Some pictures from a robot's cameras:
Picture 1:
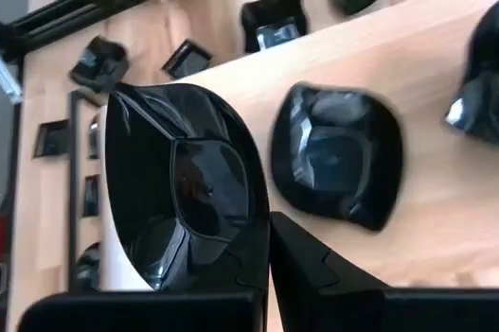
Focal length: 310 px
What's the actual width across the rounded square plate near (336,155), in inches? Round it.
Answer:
3
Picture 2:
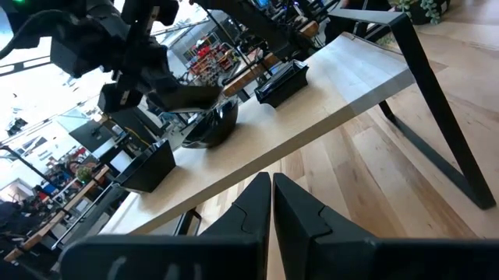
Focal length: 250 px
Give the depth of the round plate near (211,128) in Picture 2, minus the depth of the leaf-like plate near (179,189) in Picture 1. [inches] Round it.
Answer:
7
